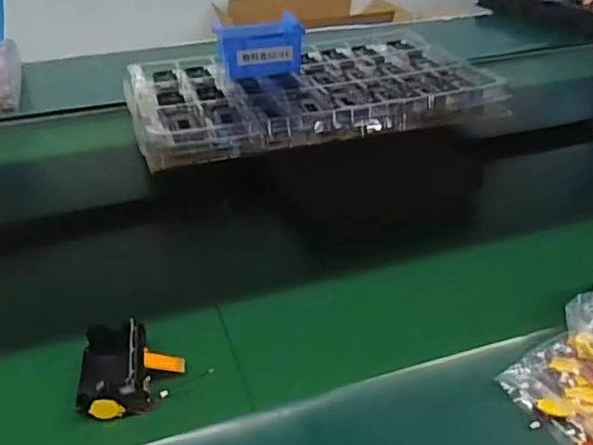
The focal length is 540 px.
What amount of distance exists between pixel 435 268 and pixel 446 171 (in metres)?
0.135

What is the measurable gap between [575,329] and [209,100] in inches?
20.91

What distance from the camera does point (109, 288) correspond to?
74.0cm

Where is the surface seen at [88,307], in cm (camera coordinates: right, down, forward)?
(-28.3, 11.6, 72.5)

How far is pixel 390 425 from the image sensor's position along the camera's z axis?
1.247 feet

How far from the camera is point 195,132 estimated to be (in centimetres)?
66.2

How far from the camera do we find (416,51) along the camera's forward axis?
0.906m

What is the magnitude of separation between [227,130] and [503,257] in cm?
37.0

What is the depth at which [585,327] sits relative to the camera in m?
0.439

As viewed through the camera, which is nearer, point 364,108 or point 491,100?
point 364,108

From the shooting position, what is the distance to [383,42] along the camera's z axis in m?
0.946

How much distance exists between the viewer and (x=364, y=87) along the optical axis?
0.787 metres

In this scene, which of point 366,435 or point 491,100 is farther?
point 491,100

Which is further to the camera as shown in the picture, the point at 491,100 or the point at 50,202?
the point at 50,202

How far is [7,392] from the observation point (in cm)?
65.5

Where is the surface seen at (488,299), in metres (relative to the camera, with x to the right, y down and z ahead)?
(0.234, 0.095, 0.679)

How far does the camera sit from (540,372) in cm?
42.7

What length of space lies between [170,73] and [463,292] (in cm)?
53.7

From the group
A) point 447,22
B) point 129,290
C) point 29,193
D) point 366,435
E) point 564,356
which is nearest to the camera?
point 366,435

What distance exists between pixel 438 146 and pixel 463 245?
0.146 meters

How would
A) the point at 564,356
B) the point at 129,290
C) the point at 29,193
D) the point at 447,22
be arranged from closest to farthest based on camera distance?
the point at 564,356
the point at 129,290
the point at 29,193
the point at 447,22

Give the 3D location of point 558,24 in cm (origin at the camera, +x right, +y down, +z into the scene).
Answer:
(65.2, -49.4, 139.2)

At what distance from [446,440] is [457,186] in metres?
0.422
